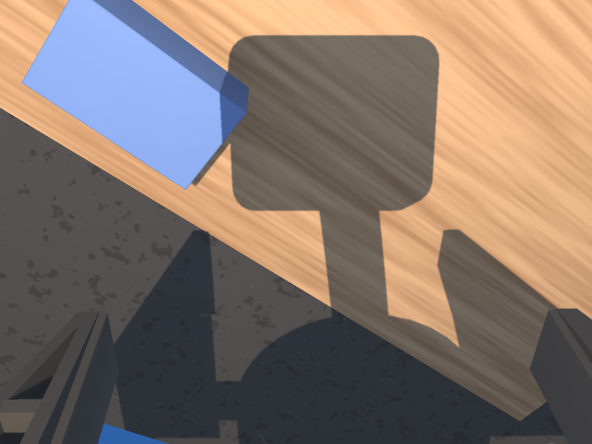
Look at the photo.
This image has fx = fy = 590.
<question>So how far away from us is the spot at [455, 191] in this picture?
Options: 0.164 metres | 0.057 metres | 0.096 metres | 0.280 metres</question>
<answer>0.280 metres</answer>
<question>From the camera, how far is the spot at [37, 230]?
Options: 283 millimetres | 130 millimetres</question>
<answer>283 millimetres</answer>
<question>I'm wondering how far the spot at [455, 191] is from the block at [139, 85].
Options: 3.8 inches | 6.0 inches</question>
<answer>6.0 inches</answer>
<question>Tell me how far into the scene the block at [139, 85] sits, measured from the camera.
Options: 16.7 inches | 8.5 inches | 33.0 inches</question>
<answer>8.5 inches</answer>
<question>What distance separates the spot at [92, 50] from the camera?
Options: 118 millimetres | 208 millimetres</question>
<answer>208 millimetres</answer>
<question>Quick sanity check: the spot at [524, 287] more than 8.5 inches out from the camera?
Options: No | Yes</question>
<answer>Yes</answer>
